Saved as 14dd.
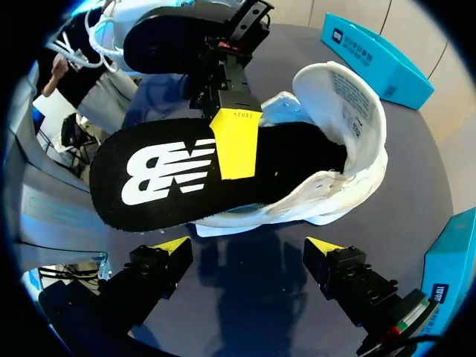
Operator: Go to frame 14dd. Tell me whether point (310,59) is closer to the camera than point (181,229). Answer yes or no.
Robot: No.
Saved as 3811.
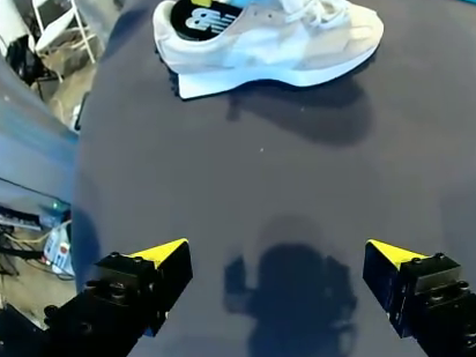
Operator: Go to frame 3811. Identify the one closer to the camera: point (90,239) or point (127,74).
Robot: From the camera's viewpoint, the closer of point (90,239) and point (127,74) is point (90,239).
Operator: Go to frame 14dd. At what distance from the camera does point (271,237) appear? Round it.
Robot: The camera depth at point (271,237) is 0.19 meters.
